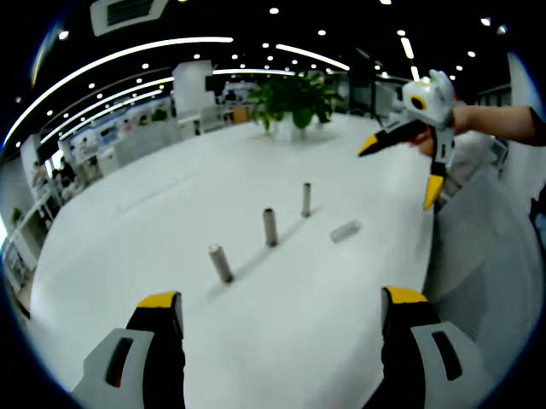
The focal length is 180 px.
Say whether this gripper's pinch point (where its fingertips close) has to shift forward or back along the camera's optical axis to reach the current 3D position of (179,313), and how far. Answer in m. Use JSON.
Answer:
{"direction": "back", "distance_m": 0.033}

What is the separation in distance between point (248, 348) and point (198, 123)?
124.06 inches

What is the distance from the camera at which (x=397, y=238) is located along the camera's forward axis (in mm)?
240

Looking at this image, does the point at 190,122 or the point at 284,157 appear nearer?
the point at 284,157

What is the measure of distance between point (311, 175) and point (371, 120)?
56.14 inches

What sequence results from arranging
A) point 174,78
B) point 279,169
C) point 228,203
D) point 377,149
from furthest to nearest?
1. point 174,78
2. point 279,169
3. point 228,203
4. point 377,149

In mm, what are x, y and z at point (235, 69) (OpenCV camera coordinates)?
(-1378, -4516, 4465)

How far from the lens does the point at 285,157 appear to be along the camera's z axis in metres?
0.54

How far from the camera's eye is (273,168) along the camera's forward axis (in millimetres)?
470

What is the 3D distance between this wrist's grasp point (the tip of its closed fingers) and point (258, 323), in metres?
0.08

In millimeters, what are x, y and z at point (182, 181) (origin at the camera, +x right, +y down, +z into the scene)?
(-268, -77, 449)

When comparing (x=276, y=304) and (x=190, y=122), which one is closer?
(x=276, y=304)

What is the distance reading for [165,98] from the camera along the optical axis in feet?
12.89

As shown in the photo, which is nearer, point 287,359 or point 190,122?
point 287,359

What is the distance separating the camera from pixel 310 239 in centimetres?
25.5

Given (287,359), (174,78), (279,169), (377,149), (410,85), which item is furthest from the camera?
(174,78)

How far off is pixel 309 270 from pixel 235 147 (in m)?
0.59

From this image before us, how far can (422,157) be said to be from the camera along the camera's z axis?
580 mm

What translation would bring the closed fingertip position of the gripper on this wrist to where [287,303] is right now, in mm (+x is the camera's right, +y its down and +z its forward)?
(7, 45, 62)

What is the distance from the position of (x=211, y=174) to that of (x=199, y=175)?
37mm

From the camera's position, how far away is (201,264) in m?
0.23

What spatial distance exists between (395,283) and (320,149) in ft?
1.68

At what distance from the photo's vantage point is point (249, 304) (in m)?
0.18

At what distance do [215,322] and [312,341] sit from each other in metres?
0.10

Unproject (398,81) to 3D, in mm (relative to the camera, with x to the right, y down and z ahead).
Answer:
(3544, -3763, 3436)

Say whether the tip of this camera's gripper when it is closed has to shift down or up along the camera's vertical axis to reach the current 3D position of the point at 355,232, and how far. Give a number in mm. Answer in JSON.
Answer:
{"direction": "up", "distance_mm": 23}

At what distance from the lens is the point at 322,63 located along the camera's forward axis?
4473 mm
